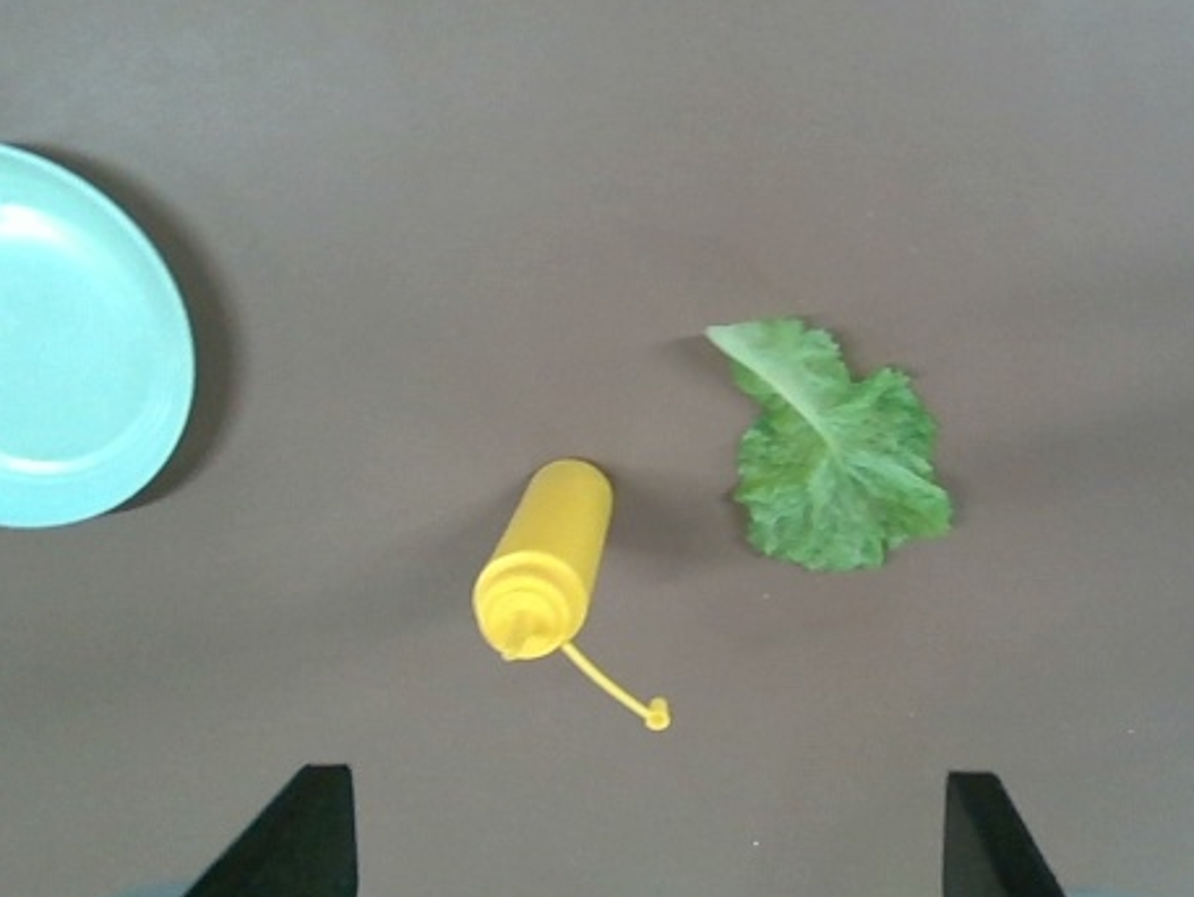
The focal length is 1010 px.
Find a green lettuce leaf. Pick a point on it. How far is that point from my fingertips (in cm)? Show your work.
Where the fingertips would meet: at (659, 797), depth ≈ 16.4 cm
Green lettuce leaf: at (838, 488), depth ≈ 54.5 cm
Forward = object depth − fingertip depth = 54.5 − 16.4 = 38.1 cm
Right of the fingertips ≈ 7.1 cm
Down from the fingertips ≈ -2.8 cm
Distance = √(forward² + right² + down²) = √(38.1² + 7.1² + (-2.8)²) = 38.9 cm
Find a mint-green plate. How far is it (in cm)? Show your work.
Position in the image: (37, 335)
Opposite edges: (40, 157), (40, 525)
Size in pixels = 525 − 157 = 368 px
Actual size ≈ 19.3 cm
Depth = focal length × actual size ÷ size in pixels = 1010 × 19.3 ÷ 368 = 53.0 cm
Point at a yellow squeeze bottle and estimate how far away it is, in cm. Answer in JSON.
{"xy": [530, 595], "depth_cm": 41.5}
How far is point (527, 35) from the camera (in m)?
0.492
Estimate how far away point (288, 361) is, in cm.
53.6
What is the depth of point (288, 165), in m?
0.507
